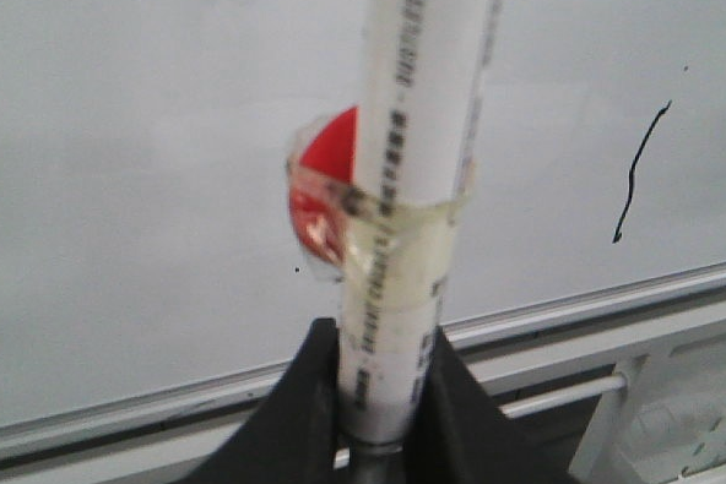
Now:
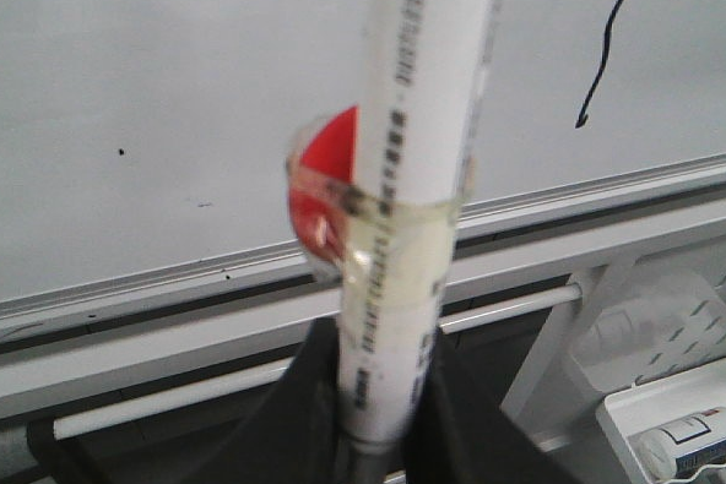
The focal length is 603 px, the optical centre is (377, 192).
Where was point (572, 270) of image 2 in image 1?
[616, 360]
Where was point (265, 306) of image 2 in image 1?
hidden
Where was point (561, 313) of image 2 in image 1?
[608, 402]
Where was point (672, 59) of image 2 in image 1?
[685, 187]
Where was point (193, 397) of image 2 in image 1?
hidden
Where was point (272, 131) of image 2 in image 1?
hidden
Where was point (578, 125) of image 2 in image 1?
[614, 241]
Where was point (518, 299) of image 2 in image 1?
[568, 389]
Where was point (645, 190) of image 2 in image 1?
[674, 290]
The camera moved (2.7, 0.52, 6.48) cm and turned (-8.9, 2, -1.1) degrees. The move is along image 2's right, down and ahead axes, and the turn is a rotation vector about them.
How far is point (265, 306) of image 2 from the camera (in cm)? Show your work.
Same point in image 1: hidden, so can't triangulate
Estimated depth ≈ 28.1 cm
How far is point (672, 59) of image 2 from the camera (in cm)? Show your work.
Same point in image 1: (685, 187)
Lens distortion: small
Without the rotation = (685, 187) rotated by (8.9, -2, 1.1) degrees = (663, 99)
Disparity in y = 99 - 59 = 40 px
Pixels from centre = 99 - 192 = -93 px
Depth = (focal length × move down - pixels from centre × move ahead) / disparity = (603 × 0.52 - (-93) × 6.48) / 40 = (313.56 - (-602.64)) / 40 = 916.2 / 40 = 22.9 cm
